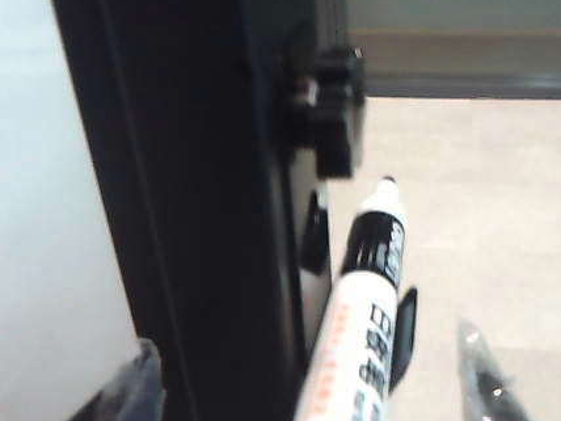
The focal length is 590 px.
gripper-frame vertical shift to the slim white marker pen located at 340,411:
Down: 0.9 centimetres.
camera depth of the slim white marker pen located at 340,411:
9.8 centimetres.
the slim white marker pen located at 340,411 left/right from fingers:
Right: 0.5 centimetres.
